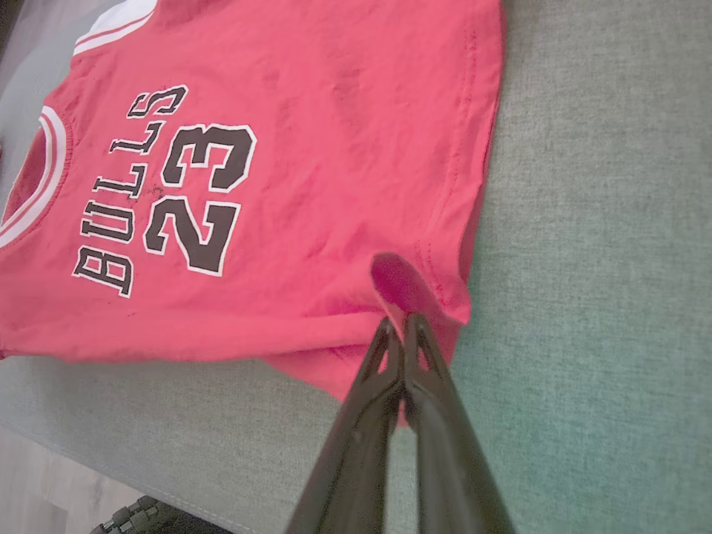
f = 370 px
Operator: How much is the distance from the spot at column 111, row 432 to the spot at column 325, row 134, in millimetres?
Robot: ~253 mm
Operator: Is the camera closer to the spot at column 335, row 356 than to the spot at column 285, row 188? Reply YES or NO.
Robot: YES
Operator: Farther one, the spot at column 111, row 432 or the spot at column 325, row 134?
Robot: the spot at column 111, row 432
